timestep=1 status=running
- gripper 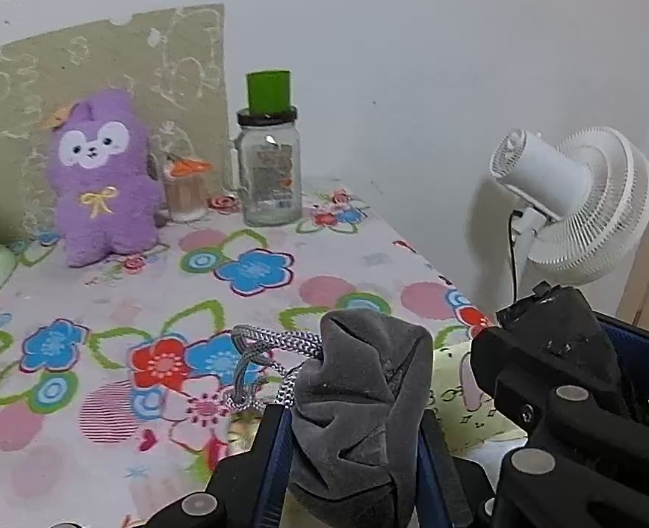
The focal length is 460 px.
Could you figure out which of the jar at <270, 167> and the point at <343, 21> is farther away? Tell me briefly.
Farther: the point at <343, 21>
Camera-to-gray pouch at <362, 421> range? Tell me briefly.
Close to 10.4 centimeters.
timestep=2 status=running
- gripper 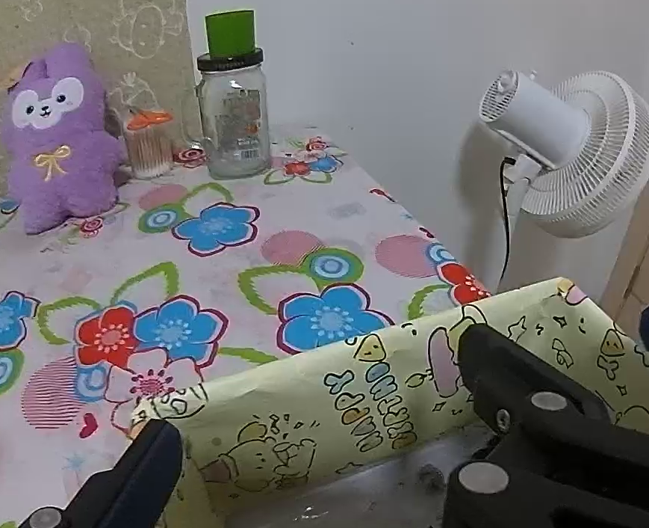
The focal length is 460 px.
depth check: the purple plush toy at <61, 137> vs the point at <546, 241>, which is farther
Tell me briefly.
The point at <546, 241>.
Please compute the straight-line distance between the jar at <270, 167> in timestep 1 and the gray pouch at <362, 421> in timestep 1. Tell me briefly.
46.1 centimeters or so.
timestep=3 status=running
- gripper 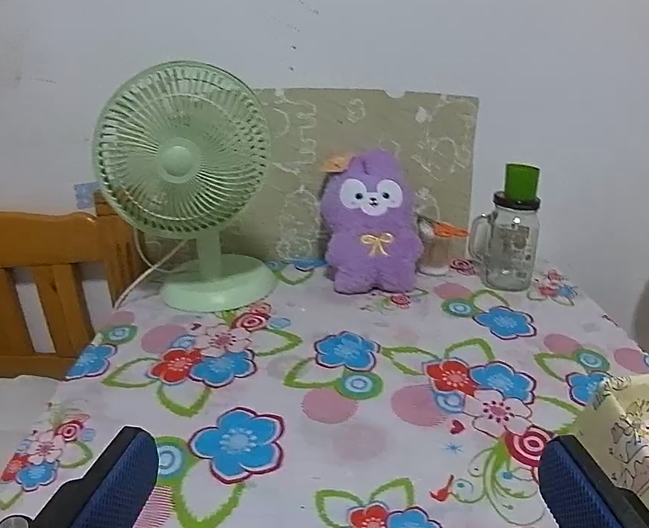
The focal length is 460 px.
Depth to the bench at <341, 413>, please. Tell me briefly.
Close to 41.0 centimeters.
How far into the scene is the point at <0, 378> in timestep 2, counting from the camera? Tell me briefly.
27.9 centimeters.
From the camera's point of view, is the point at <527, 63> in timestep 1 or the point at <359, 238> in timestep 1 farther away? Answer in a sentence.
The point at <527, 63> in timestep 1 sits farther back.
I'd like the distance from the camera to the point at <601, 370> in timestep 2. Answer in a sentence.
It's about 17.0 centimeters away.
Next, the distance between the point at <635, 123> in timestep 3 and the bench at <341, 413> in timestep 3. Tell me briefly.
Best guess: 77.5 centimeters.
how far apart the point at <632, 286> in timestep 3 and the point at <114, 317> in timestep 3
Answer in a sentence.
I get 98.4 centimeters.
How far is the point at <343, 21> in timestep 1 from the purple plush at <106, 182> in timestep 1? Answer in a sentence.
My estimate is 40.3 centimeters.
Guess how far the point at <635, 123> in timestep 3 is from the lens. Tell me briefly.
Roughly 70.9 centimeters from the viewpoint.
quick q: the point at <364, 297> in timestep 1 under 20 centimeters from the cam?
no
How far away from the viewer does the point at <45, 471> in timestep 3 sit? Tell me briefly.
About 32.1 centimeters.
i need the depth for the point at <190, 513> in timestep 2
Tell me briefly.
14.0 centimeters.
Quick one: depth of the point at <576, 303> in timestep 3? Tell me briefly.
Roughly 62.3 centimeters.
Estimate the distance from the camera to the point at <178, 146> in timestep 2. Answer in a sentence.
It's roughly 60.0 centimeters from the lens.
